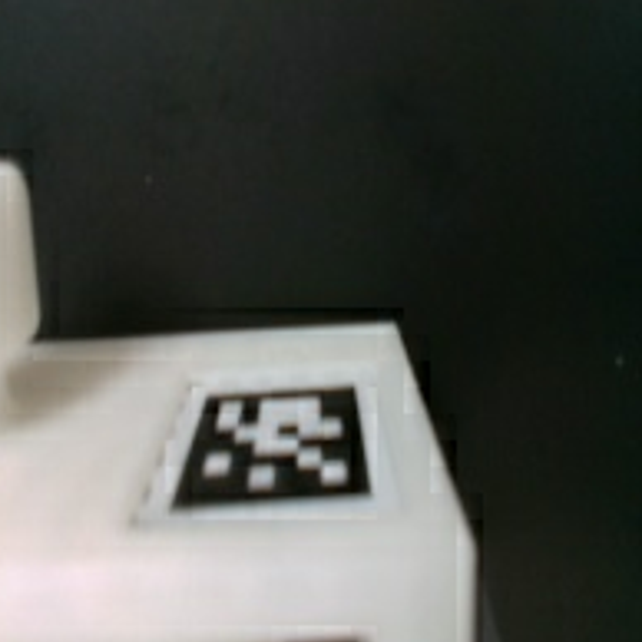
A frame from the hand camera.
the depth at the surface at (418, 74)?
88 mm
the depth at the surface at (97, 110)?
87 mm
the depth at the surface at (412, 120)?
89 mm
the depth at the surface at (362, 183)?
90 mm
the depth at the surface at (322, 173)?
89 mm
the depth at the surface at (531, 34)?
88 mm
